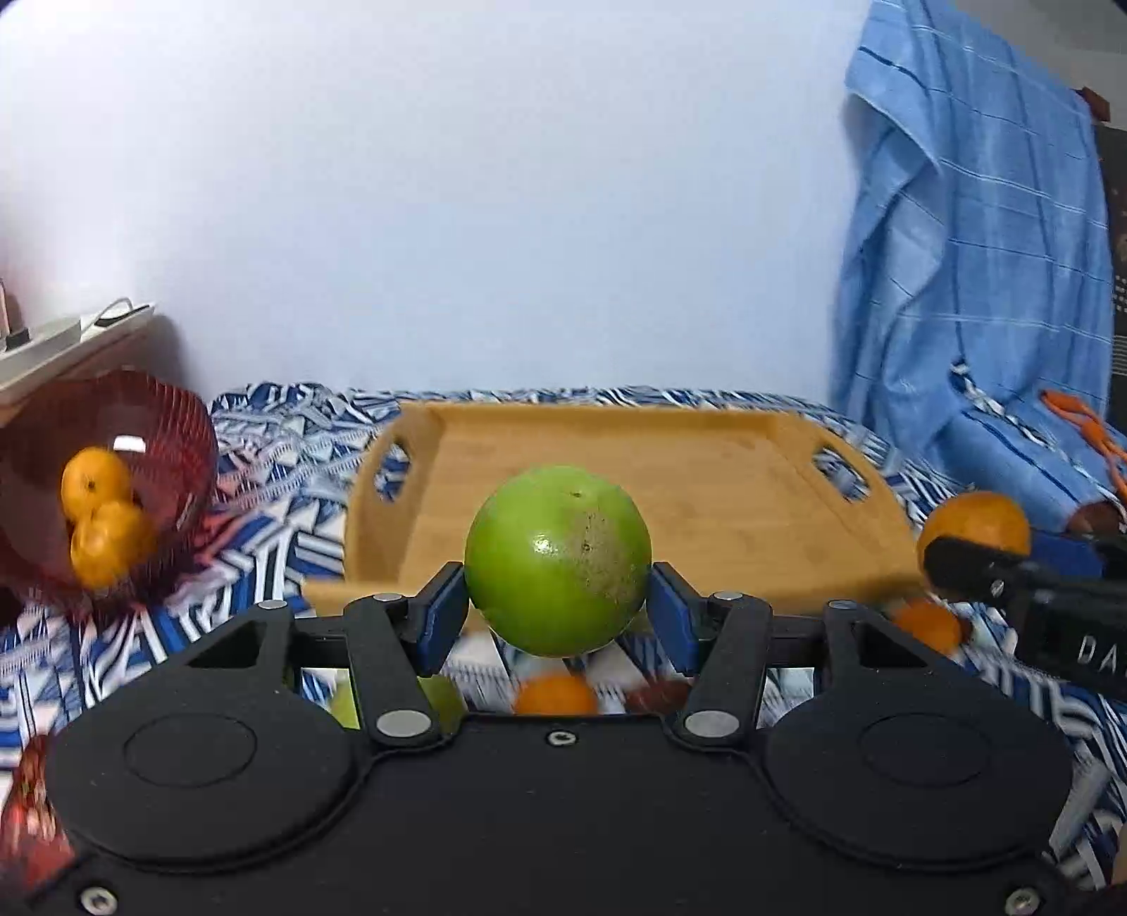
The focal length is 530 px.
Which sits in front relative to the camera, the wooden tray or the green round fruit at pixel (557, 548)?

That's the green round fruit.

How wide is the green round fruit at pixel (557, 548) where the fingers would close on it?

I'd say 5 cm.

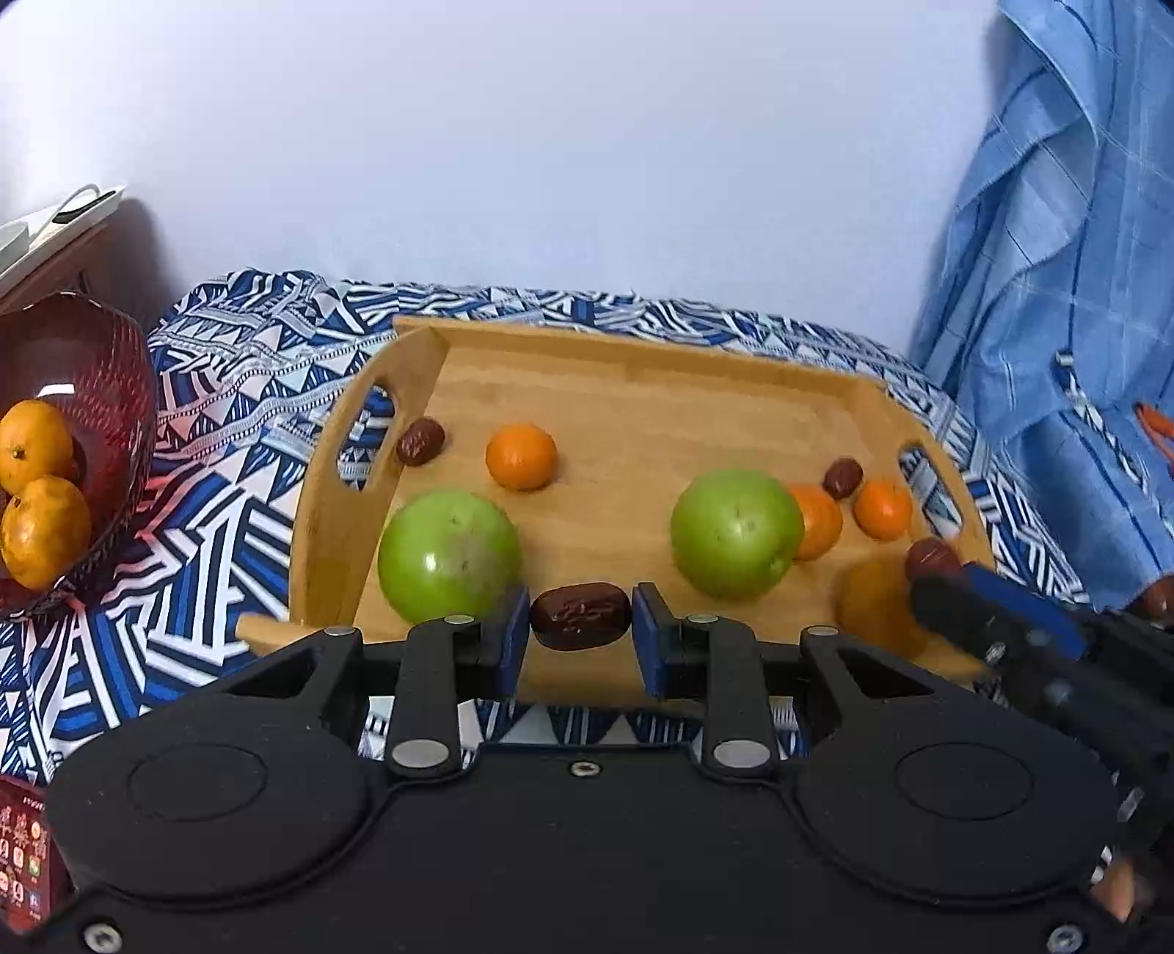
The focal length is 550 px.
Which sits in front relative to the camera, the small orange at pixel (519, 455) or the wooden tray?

That's the small orange.

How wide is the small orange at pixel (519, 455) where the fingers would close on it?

I'd say 4 cm.

